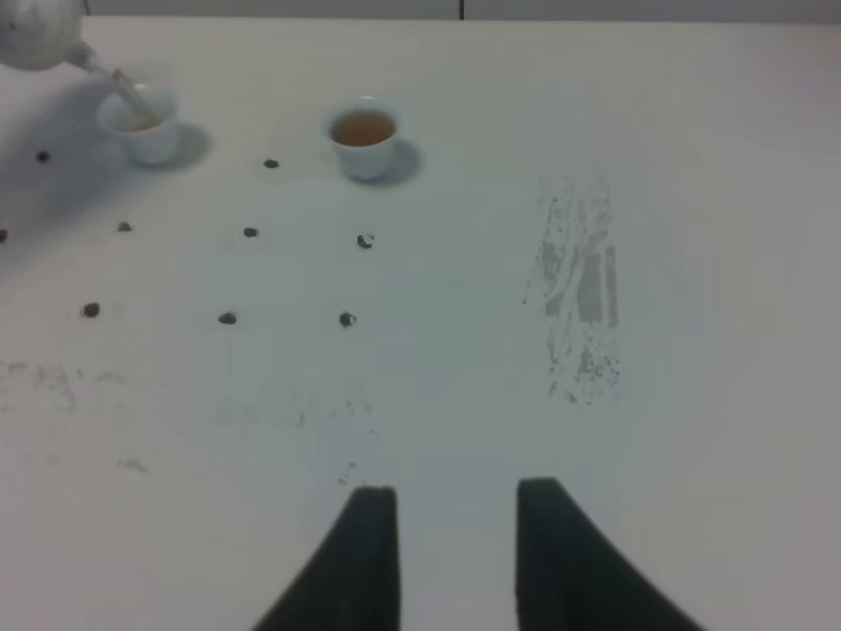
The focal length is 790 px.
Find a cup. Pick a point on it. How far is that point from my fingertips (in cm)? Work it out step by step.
Where the fingertips would meet: pixel (449, 524), depth ~ 12.0 cm
Cup: pixel (360, 130), depth ~ 55.4 cm
Forward = object depth - fingertip depth = 55.4 - 12.0 = 43.4 cm
Right of the fingertips ~ -4.5 cm
Down from the fingertips ~ -16.3 cm
Straight-line distance = sqrt(forward**2 + right**2 + down**2) = sqrt(43.4**2 + (-4.5)**2 + (-16.3)**2) = 46.6 cm
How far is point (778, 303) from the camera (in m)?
0.471
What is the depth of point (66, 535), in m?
0.401
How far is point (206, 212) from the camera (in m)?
0.554
